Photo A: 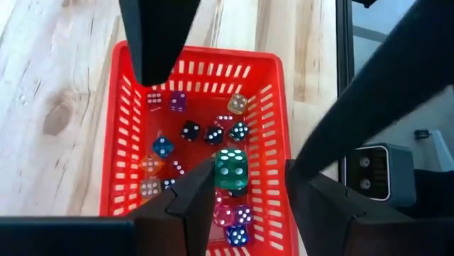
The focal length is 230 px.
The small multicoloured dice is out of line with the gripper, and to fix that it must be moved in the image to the right.
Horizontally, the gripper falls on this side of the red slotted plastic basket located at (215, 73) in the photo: right
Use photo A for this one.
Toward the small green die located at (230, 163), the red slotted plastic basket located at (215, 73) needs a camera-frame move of 1.1 cm to the right, 5.8 cm down and 8.3 cm back.
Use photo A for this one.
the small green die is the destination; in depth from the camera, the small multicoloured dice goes closer
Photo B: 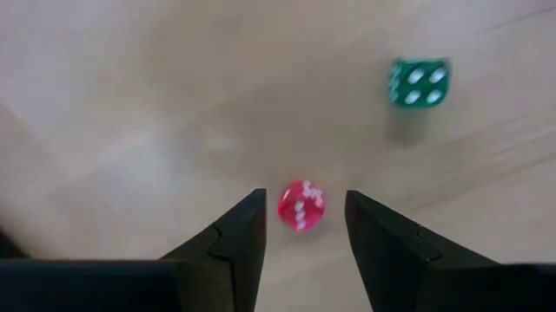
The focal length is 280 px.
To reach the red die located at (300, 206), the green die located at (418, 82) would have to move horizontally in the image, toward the left.
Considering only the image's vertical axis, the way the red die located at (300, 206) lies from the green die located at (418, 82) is down.
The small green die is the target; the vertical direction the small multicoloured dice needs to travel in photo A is down.
